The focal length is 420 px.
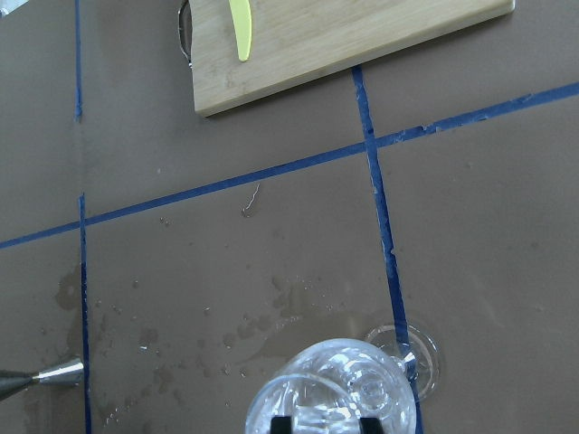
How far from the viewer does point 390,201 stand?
383 millimetres

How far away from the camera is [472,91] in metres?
0.362

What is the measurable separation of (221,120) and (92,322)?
0.304 m

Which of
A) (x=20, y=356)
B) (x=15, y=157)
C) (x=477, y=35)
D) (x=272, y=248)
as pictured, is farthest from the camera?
(x=15, y=157)

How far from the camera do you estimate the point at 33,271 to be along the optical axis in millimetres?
598

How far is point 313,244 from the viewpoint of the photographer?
0.411 metres

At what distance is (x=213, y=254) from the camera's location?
46.2 centimetres

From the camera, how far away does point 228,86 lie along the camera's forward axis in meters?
0.461

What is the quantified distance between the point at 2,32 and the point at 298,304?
717 millimetres

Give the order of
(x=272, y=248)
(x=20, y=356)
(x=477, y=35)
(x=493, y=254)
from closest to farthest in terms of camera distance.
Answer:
(x=493, y=254), (x=477, y=35), (x=272, y=248), (x=20, y=356)

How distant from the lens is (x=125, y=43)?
1.874 feet

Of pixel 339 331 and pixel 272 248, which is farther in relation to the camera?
pixel 272 248

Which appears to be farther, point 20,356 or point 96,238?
point 20,356

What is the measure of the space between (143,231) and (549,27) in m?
0.463

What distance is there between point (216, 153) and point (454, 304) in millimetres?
295

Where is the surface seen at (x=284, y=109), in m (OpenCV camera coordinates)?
(-0.006, -0.113, 0.445)

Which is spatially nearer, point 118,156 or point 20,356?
point 118,156

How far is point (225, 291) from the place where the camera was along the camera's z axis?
0.450m

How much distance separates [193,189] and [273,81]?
0.505 feet

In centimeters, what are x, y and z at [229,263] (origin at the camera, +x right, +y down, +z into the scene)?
(-6.6, 5.2, 45.2)

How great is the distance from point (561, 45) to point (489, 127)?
0.270 ft

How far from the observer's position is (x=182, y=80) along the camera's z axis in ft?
1.691

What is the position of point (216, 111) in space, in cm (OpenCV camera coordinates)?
(-8.4, -11.8, 47.5)
